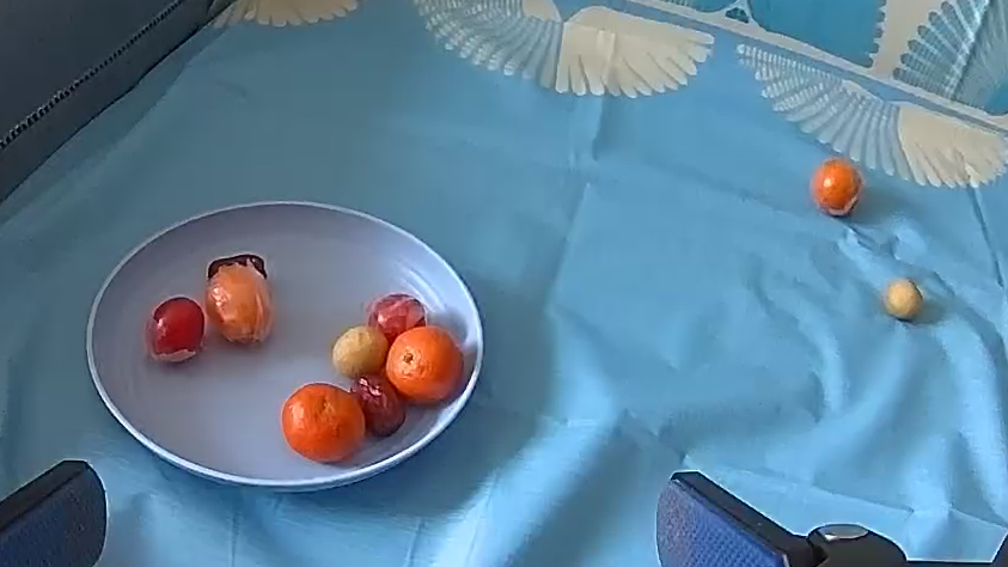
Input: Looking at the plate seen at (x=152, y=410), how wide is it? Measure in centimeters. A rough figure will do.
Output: Probably around 20 centimeters.
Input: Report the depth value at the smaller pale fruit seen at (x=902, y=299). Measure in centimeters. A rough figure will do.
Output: Approximately 50 centimeters.
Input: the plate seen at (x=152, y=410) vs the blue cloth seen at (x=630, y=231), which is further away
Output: the blue cloth
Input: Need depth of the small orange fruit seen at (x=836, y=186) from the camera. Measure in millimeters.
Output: It's about 562 millimeters away.
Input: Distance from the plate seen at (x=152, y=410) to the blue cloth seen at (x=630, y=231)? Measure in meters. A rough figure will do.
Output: About 0.32 meters apart.
